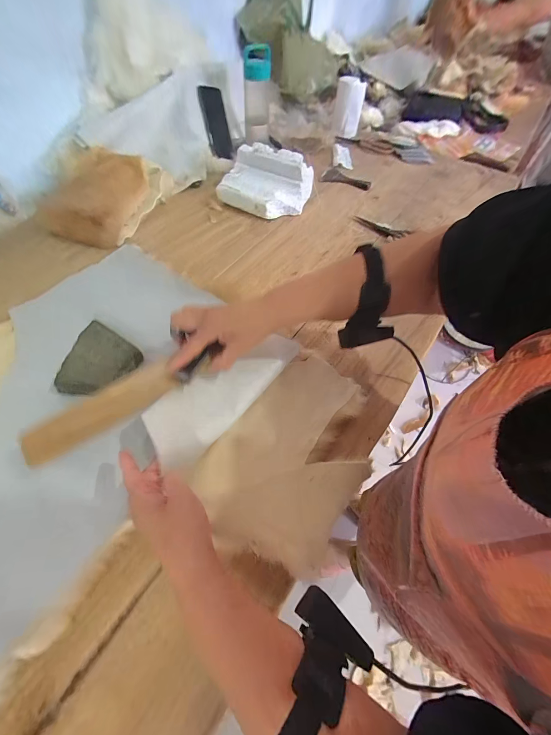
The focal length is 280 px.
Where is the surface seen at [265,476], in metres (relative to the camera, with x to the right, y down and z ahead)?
(-0.017, 0.152, 0.366)

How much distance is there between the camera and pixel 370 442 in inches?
16.61

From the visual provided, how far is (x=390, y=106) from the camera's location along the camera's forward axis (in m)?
1.20

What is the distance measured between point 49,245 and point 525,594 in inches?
34.41

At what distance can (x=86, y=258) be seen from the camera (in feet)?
1.94

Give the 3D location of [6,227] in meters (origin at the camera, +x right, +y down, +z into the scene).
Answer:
(-0.598, -0.301, 0.610)

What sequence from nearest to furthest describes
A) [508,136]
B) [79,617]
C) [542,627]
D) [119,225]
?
[542,627] → [79,617] → [119,225] → [508,136]

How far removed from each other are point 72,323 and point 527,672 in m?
0.69

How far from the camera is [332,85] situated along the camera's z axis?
114.0cm

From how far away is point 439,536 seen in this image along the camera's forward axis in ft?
0.75

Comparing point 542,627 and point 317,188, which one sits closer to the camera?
point 542,627

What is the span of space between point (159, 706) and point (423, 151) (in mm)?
1425

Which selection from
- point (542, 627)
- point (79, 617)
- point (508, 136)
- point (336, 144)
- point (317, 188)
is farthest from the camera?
point (508, 136)

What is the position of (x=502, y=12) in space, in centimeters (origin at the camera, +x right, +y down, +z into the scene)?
(95.1, -148.6, 138.8)

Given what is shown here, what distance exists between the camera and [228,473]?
36.0 cm

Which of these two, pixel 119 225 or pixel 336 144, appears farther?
pixel 336 144

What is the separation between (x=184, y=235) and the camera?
0.65 m

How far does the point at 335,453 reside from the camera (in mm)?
402

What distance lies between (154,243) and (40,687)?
27.62 inches

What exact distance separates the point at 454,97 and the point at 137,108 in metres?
1.24

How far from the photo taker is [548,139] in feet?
5.06

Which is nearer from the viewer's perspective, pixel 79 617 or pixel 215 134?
pixel 79 617

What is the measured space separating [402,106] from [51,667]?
5.758 ft
